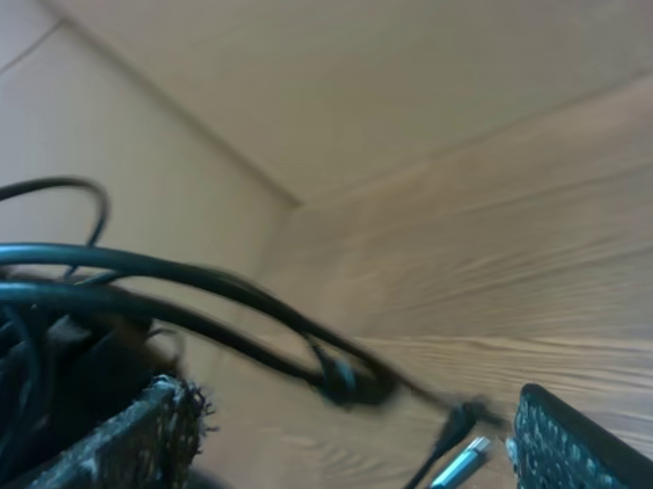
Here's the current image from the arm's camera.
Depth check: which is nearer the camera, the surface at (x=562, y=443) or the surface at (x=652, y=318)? surface at (x=562, y=443)
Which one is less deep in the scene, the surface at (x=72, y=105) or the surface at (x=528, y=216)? surface at (x=528, y=216)
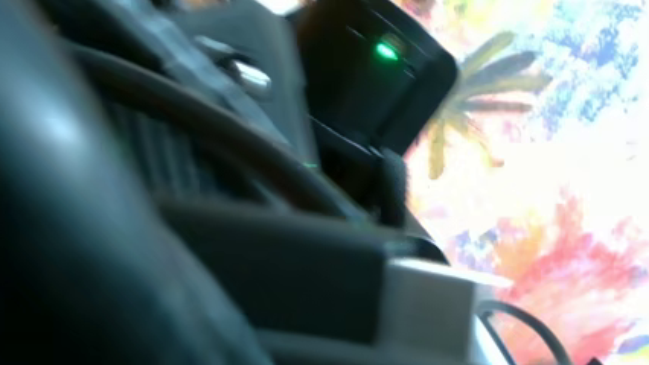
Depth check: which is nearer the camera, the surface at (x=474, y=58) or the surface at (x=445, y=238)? surface at (x=474, y=58)
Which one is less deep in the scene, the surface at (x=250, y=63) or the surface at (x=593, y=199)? surface at (x=250, y=63)
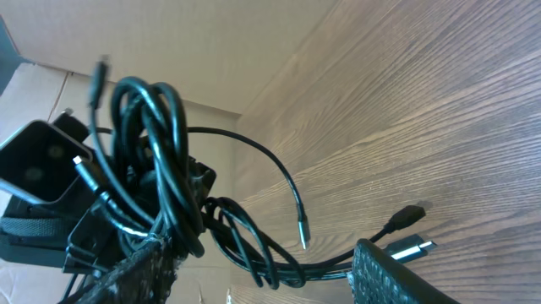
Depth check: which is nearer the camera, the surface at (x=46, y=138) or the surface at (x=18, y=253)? surface at (x=46, y=138)
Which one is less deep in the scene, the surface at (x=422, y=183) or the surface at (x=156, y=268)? surface at (x=156, y=268)
